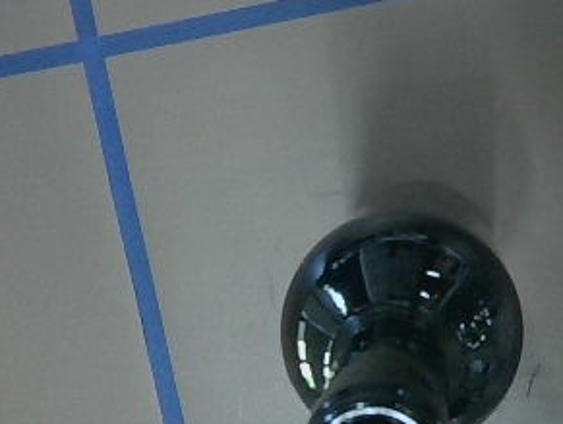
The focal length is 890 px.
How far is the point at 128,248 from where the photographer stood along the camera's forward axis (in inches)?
17.21

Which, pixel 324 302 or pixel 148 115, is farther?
pixel 148 115

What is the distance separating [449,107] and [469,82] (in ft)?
0.047

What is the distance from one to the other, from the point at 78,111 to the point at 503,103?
0.646 feet

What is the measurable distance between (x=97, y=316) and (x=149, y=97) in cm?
10.7

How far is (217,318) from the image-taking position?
0.433 m

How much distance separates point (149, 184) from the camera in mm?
432

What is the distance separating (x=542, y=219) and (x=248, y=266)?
0.455ft

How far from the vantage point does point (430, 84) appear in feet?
1.315

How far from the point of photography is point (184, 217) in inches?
16.94

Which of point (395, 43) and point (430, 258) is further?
point (395, 43)

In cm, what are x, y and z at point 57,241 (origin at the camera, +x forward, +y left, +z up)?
(44.3, 10.4, -1.4)

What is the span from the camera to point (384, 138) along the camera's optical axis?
0.408 metres

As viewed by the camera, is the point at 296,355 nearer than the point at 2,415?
Yes

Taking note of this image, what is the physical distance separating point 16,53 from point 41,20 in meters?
0.019

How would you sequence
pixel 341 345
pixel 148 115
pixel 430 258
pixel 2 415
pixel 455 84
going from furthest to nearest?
pixel 2 415 → pixel 148 115 → pixel 455 84 → pixel 430 258 → pixel 341 345

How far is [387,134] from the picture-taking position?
0.407 m

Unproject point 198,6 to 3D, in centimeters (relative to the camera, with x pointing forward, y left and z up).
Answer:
(41.7, 3.7, 9.4)

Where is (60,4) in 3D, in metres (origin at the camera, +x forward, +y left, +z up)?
(0.430, 0.100, 0.095)

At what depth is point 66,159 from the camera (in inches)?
17.24

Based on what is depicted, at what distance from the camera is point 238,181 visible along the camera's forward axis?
1.389ft

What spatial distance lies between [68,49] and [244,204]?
10.8 cm

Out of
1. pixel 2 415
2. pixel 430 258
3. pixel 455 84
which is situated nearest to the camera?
pixel 430 258
